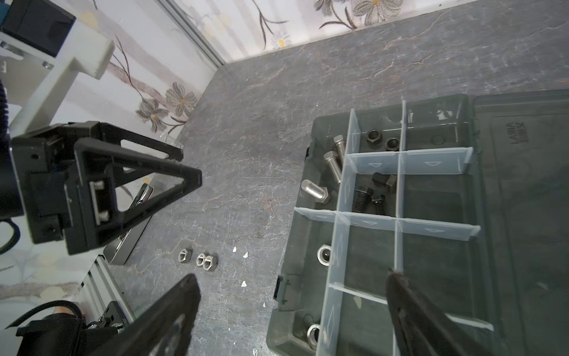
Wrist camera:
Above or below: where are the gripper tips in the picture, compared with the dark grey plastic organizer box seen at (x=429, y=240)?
In the picture, the gripper tips are below the dark grey plastic organizer box seen at (x=429, y=240).
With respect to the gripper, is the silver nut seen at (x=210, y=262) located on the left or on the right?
Looks like left.
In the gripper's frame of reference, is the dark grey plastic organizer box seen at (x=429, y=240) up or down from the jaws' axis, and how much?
The gripper should go 7.7 cm down.
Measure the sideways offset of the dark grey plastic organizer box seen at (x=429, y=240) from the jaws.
About 15.8 cm right, I think.
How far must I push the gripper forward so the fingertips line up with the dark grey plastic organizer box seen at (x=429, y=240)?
Close to 10.9 cm.
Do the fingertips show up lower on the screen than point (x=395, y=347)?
No.
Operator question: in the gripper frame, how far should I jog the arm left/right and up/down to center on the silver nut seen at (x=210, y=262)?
Go 14.3 cm left and 20.9 cm down.
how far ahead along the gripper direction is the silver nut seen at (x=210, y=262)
Around 19.2 cm to go.
